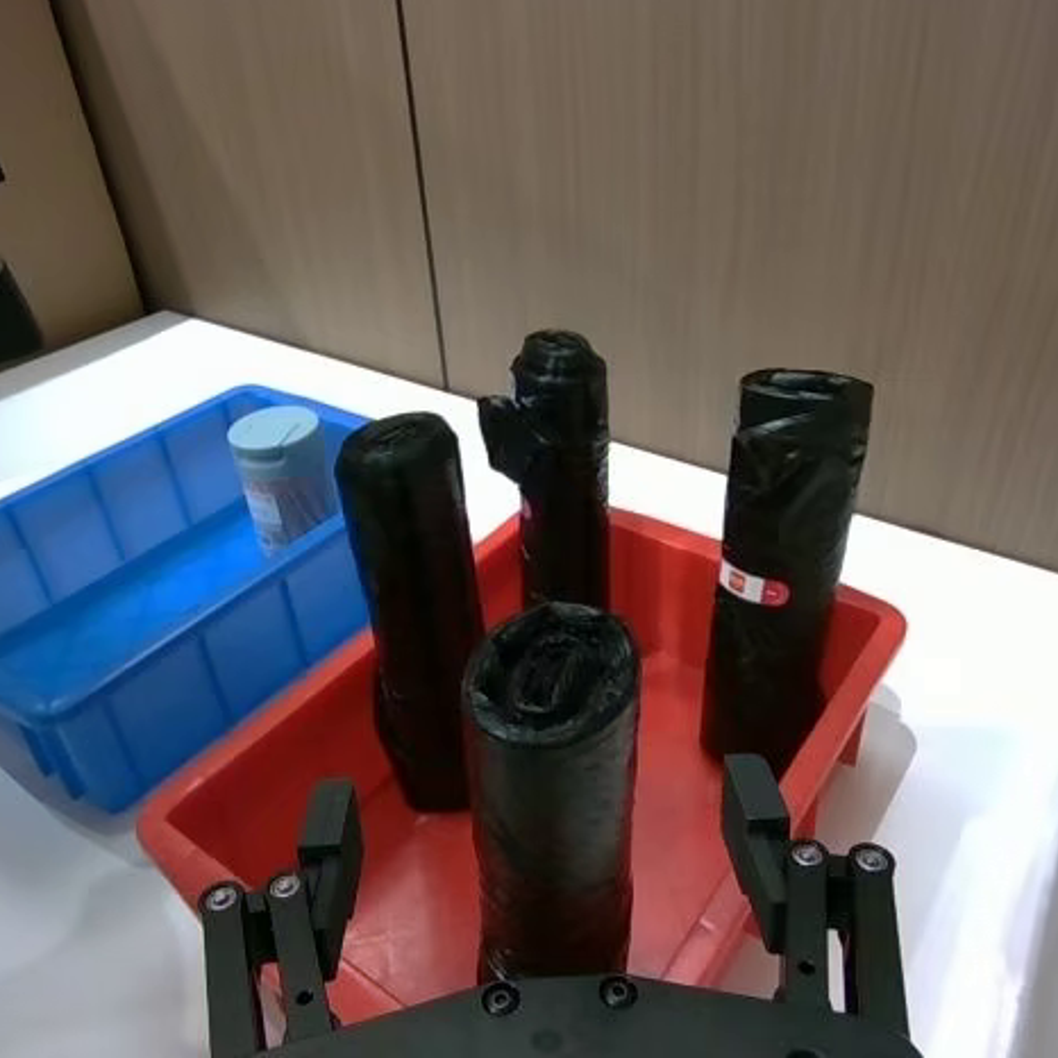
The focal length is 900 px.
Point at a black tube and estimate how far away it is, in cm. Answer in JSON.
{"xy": [550, 763], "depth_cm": 18.7}
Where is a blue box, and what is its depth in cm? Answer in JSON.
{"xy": [46, 625], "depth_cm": 47.8}
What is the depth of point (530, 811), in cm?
19.8
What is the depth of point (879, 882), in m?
0.134
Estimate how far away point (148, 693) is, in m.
0.364
